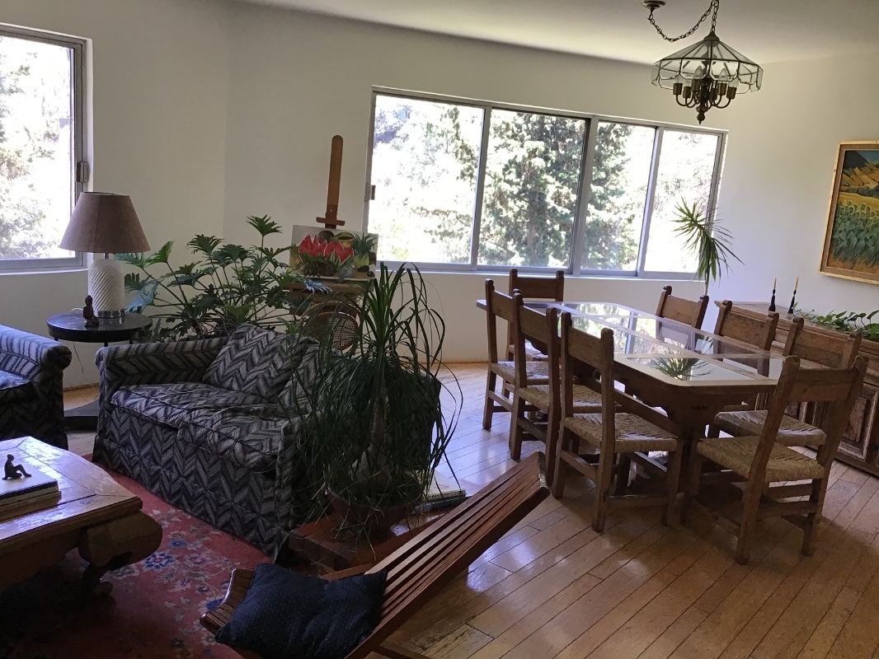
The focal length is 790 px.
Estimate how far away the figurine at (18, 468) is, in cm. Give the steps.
Edge pixels: (4, 474), (31, 474)
Physical size: about 9.1 cm
Apparent size = 31 - 4 = 27 px
Depth = focal length * physical size / apparent size = 790 * 9.1 / 27 = 266.3 cm
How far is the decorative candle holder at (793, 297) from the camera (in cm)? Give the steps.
Edge pixels: (798, 276), (790, 314)
Physical size: about 28.6 cm
Apparent size = sqrt((798 - 790)^2 + (314 - 276)^2) = 39 px
Depth = focal length * physical size / apparent size = 790 * 28.6 / 39 = 579.3 cm
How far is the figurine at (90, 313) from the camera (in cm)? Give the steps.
Edge pixels: (87, 294), (94, 326)
Physical size: about 19.3 cm
Apparent size = sqrt((94 - 87)^2 + (326 - 294)^2) = 33 px
Depth = focal length * physical size / apparent size = 790 * 19.3 / 33 = 462.0 cm
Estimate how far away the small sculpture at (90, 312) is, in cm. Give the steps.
Edge pixels: (87, 294), (94, 327)
Physical size: about 19.5 cm
Apparent size = sqrt((94 - 87)^2 + (327 - 294)^2) = 34 px
Depth = focal length * physical size / apparent size = 790 * 19.5 / 34 = 453.1 cm
